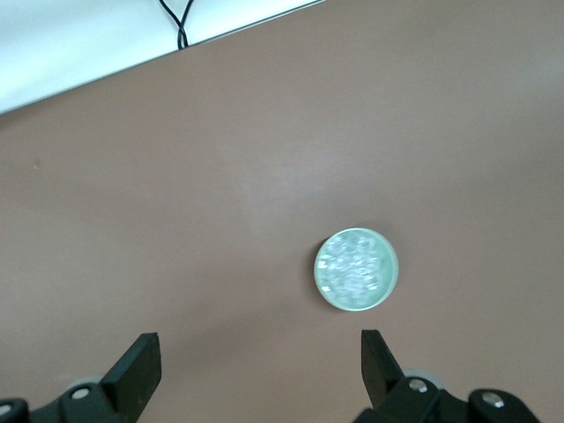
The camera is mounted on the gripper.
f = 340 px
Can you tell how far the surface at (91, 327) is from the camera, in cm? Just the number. 56.7
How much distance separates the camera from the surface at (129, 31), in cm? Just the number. 56.2
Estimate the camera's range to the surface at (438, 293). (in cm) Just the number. 61.5
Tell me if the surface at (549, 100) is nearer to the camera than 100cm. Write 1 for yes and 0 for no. 1
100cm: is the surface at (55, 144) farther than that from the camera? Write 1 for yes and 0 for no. 0
